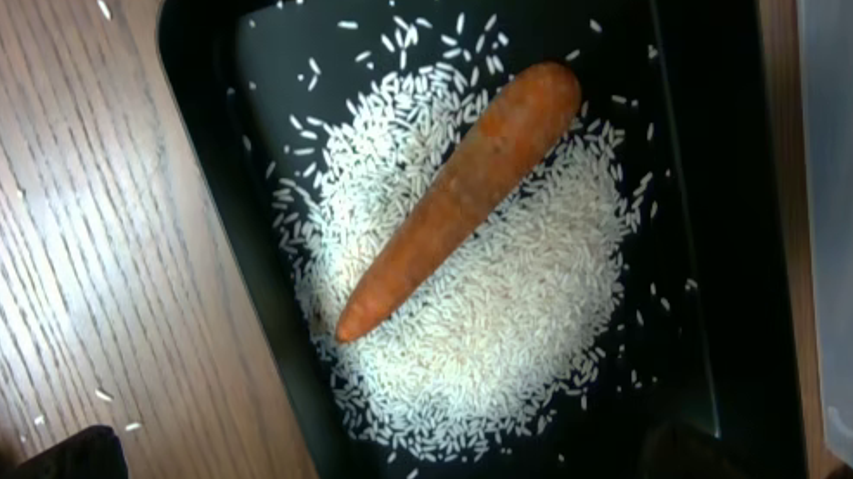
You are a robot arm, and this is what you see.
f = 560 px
Operator: If this image were rotated 180 degrees, which side of the gripper would the carrot be on, left or right?
Robot: left
Operator: From the camera's view, which way would the carrot have to be slid to move it toward the gripper, left or right?
Robot: left
